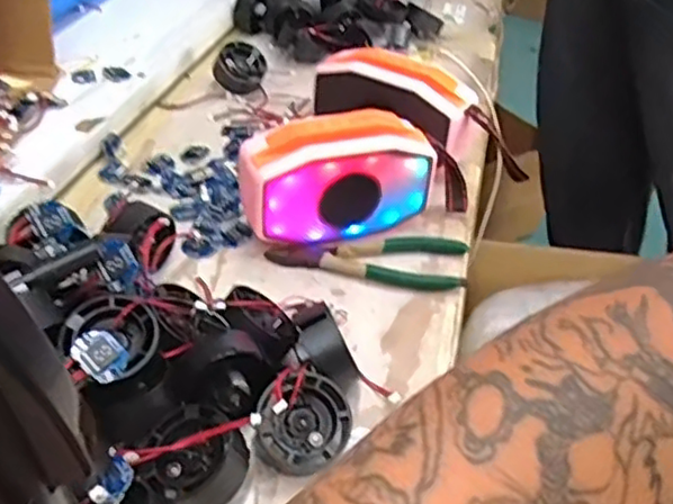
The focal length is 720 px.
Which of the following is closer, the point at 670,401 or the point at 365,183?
the point at 670,401

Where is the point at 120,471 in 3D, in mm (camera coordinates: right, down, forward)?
(-109, 111, 362)

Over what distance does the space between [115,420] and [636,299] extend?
0.288 metres

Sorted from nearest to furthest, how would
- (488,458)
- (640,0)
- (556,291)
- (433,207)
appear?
(488,458) < (433,207) < (640,0) < (556,291)

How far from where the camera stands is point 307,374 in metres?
0.409

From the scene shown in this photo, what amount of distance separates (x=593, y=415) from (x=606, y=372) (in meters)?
0.015

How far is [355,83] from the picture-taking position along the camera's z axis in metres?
0.646

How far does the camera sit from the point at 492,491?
6.68 inches

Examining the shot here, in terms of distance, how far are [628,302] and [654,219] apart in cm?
121.2

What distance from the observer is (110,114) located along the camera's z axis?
2.090 feet

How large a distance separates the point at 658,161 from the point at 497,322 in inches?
14.85

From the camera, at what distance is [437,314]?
0.513 meters

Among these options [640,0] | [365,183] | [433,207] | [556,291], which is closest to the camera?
[365,183]

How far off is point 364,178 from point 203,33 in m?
0.361

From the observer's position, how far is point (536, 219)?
1659 mm

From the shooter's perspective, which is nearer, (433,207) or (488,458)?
(488,458)

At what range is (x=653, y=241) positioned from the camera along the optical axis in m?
1.360

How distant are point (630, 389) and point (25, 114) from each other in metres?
0.564

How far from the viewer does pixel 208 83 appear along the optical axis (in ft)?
2.490

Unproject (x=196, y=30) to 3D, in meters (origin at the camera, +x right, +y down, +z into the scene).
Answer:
(-0.156, -0.247, 0.800)

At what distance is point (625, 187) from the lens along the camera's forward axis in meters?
1.327

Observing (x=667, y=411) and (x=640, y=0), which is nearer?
(x=667, y=411)

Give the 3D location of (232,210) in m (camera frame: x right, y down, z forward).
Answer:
(-0.085, -0.034, 0.586)
